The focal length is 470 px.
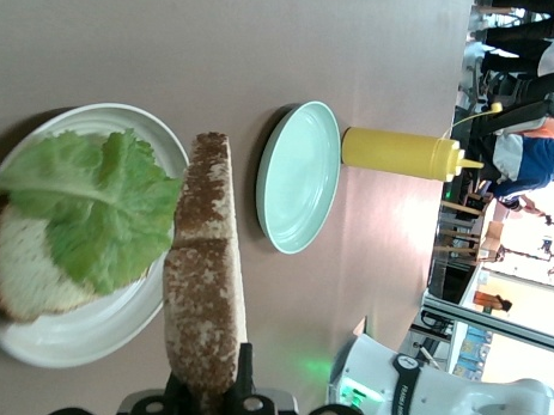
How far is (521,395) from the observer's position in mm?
920

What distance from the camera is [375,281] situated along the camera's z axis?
1.11 m

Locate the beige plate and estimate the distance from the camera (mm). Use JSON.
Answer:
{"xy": [75, 340], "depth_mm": 354}

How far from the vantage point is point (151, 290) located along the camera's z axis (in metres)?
0.41

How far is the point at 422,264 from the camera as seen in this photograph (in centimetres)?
157.2

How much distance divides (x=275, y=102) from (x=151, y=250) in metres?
0.29

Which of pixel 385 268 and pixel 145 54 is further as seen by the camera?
pixel 385 268

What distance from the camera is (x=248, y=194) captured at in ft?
1.83

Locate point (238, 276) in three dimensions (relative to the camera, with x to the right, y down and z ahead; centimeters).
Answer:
(-1.5, 2.6, 17.6)

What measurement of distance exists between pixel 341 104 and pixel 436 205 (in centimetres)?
92.6

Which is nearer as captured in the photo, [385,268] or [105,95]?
[105,95]

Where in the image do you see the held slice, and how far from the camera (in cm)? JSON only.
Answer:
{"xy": [207, 286], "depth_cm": 12.6}

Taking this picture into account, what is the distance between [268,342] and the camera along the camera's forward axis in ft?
2.26

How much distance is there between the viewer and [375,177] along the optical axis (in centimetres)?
95.7

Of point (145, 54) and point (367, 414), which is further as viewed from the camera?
point (367, 414)

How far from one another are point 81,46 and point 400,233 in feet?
3.36

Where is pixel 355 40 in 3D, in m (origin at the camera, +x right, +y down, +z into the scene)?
(0.124, -0.265, 0.733)

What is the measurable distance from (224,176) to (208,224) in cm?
2.9

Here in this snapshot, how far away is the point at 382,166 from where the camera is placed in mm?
749

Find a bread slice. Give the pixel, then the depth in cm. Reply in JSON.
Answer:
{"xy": [20, 263], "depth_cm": 29.8}
